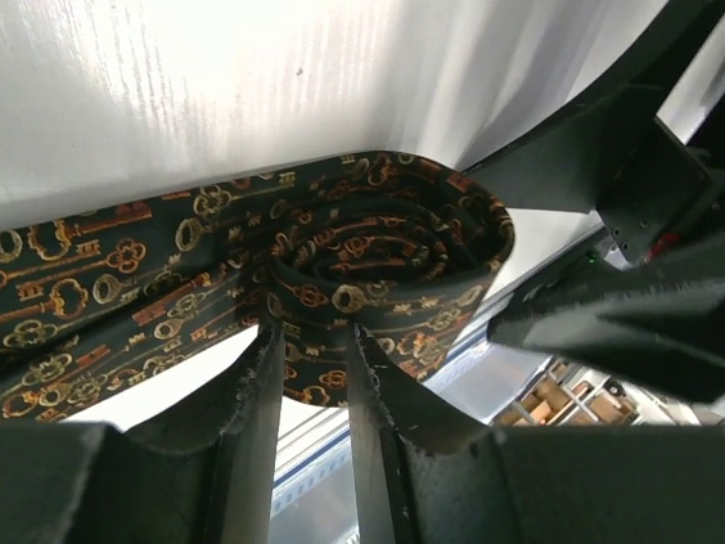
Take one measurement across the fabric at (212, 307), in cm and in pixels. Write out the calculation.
Actual span ≈ 15.0 cm
Edges: (0, 354), (513, 242)
Span in pixels = √((513 - 0)² + (354 - 242)²) = 525 px
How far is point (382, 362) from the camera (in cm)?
11.0
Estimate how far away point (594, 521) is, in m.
0.028
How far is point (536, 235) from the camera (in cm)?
37.4
